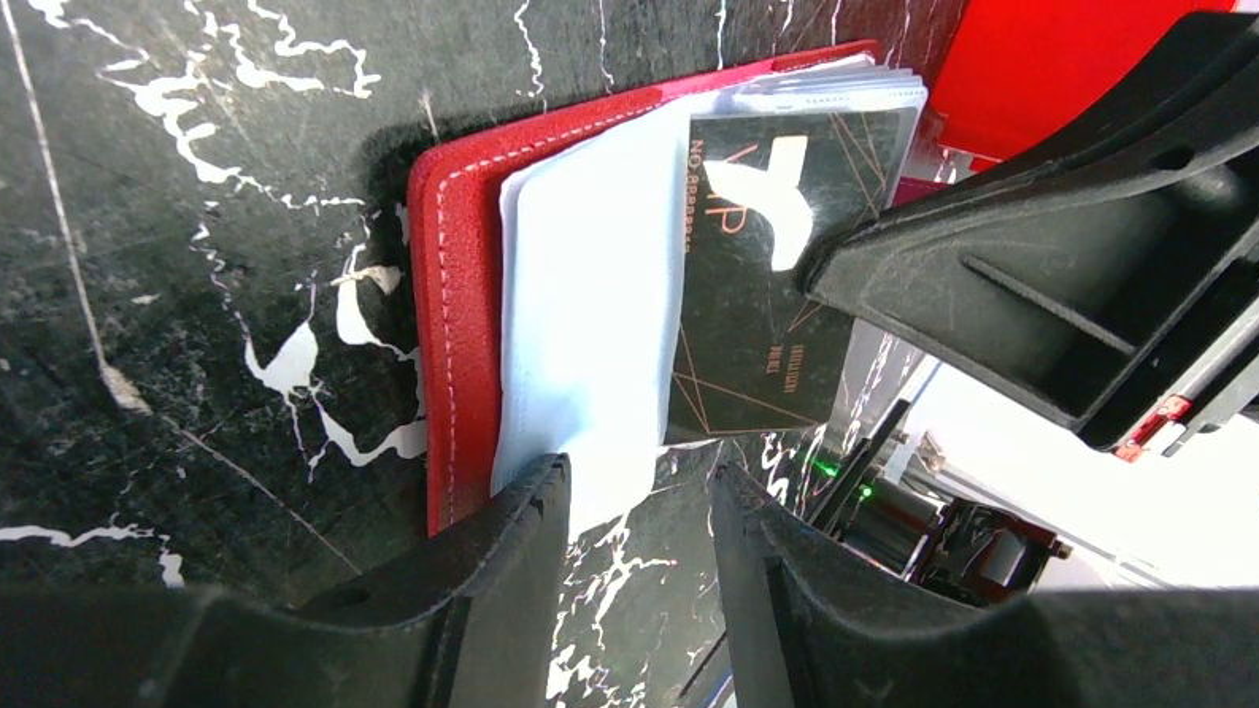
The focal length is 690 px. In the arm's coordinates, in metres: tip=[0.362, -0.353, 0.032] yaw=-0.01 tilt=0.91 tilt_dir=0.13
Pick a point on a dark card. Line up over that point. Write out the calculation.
Dark card: at (791, 175)
Going straight down, the gripper lands at: (587, 439)
Offset right in the picture ≈ 0.059 m
Offset up in the picture ≈ 0.045 m
Picture right, in the arm's axes = (cos(yaw), sin(yaw)) = (cos(-0.01), sin(-0.01)) = (1.000, -0.010)
Picture up, in the arm's axes = (-sin(yaw), cos(yaw)) = (0.010, 1.000)
Move = offset right × picture right + offset up × picture up = 0.059 × (1.000, -0.010) + 0.045 × (0.010, 1.000) = (0.059, 0.044) m
New position = tip + move = (0.362, -0.353) + (0.059, 0.044) = (0.421, -0.309) m
Distance to move = √(0.059² + 0.044²) = 0.074 m
Lined up before moving (within 0.02 m)? 0.074 ≥ 0.02, so no
